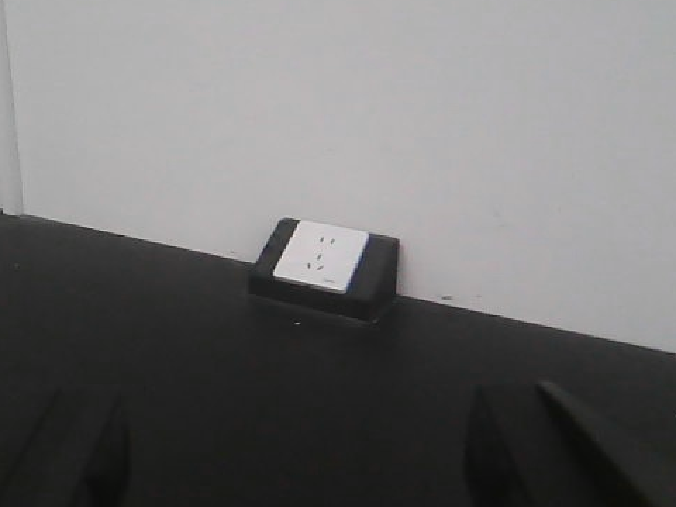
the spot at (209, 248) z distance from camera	34.7 in
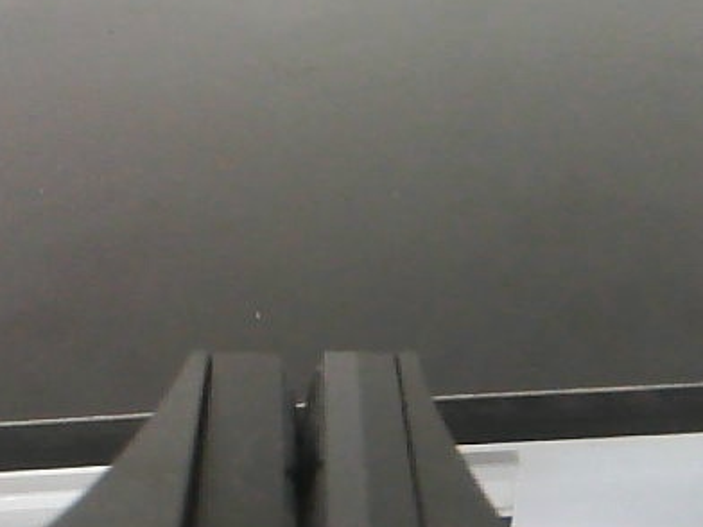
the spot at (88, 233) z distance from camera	14.0 in
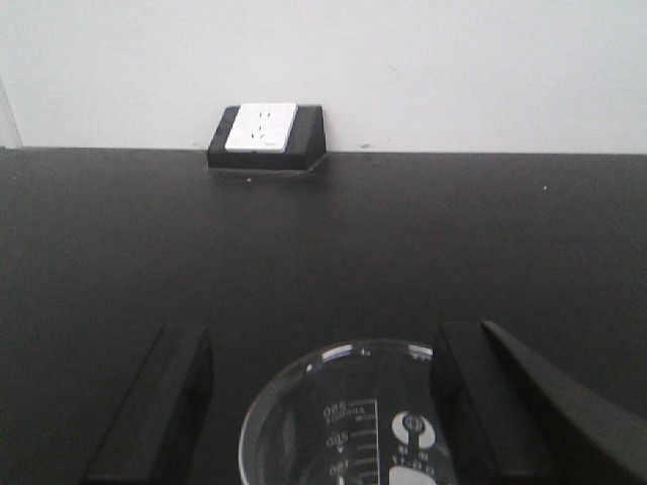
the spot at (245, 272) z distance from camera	16.7 in
